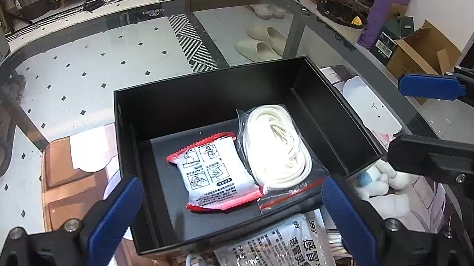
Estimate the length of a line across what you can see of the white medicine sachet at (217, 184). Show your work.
Actual span ≈ 6.1 cm
Endpoints: (198, 141), (228, 209)
Apparent span = √((228 - 198)² + (209 - 141)²) = 74 px
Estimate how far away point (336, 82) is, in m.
0.307
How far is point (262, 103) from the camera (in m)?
0.236
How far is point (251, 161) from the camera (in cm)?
19.8
